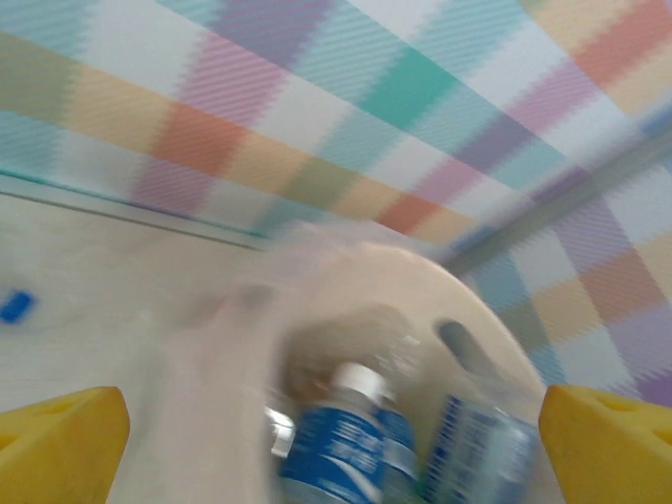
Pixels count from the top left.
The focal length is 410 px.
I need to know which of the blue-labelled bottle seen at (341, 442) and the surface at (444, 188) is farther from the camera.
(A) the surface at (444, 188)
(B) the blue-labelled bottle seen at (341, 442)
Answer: A
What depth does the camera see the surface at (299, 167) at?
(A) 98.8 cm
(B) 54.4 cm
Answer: B
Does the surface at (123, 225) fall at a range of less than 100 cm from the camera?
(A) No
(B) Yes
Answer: B
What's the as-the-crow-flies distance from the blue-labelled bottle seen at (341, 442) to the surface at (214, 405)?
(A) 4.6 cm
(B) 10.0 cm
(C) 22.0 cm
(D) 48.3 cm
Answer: B
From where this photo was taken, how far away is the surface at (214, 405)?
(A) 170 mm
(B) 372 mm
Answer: A
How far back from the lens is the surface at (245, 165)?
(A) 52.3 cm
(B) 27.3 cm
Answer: A
